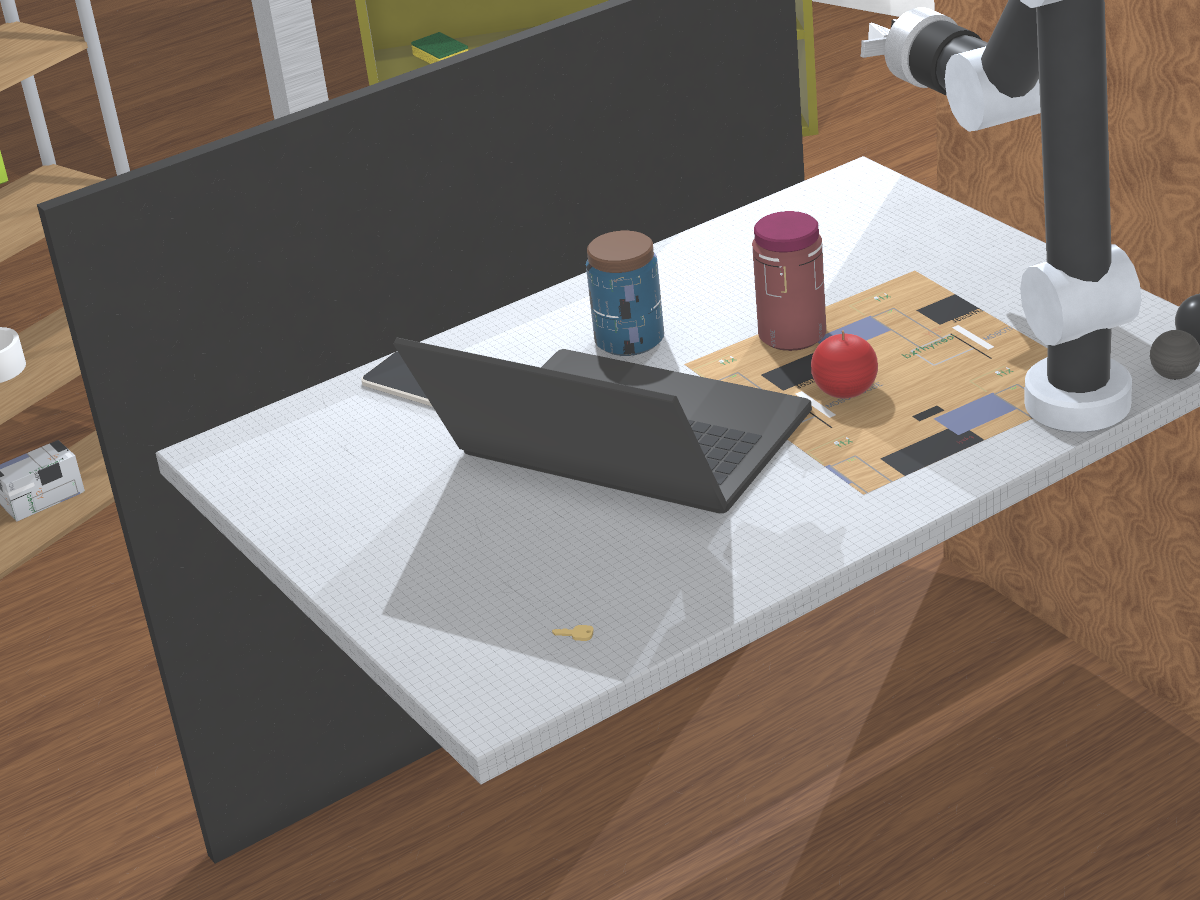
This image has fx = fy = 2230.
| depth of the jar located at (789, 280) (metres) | 2.33 |
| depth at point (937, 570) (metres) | 3.17 |
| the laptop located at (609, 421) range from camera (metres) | 2.08 |
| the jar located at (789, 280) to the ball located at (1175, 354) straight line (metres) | 0.40 |
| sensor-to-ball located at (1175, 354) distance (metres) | 2.24 |
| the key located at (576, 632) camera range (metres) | 2.01 |
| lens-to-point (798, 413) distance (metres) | 2.26 |
